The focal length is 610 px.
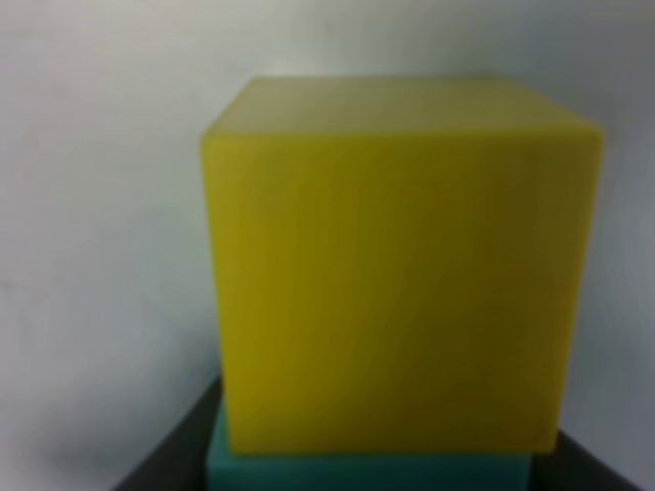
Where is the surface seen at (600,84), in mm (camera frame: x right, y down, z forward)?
(49, -29, 111)

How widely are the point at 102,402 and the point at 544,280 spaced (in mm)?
94

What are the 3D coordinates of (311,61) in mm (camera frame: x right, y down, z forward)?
(-2, -33, 108)

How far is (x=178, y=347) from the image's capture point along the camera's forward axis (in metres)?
0.126

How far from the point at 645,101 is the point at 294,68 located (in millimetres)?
63

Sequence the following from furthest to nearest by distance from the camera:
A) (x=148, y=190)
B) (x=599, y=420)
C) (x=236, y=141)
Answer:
(x=148, y=190)
(x=599, y=420)
(x=236, y=141)

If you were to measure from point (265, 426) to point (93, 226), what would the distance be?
0.173 feet

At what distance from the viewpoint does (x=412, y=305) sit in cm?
8.3

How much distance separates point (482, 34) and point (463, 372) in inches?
2.32

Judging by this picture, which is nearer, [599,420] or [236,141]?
[236,141]

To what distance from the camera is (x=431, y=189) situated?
0.076m

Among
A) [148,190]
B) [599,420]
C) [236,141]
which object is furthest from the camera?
[148,190]

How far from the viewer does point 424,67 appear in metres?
0.110

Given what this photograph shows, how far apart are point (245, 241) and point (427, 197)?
0.078 feet

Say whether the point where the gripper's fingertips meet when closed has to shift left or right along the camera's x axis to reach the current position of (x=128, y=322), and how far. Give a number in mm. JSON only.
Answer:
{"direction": "left", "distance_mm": 44}

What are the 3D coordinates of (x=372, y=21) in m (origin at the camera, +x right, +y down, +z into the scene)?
(0.008, -0.039, 0.106)

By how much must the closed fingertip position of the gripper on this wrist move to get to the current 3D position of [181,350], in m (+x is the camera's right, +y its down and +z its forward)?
(-0.034, -0.010, 0.007)

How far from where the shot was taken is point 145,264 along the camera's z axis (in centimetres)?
11.9

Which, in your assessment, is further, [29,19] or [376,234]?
[29,19]

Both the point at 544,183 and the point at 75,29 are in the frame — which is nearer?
the point at 544,183

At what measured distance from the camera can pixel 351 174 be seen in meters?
0.076

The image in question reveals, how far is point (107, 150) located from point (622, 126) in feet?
0.307

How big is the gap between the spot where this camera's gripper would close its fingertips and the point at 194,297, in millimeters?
37

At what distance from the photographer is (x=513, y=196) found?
7.7 cm

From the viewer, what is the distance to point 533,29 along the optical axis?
108 millimetres

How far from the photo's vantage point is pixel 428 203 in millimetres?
77
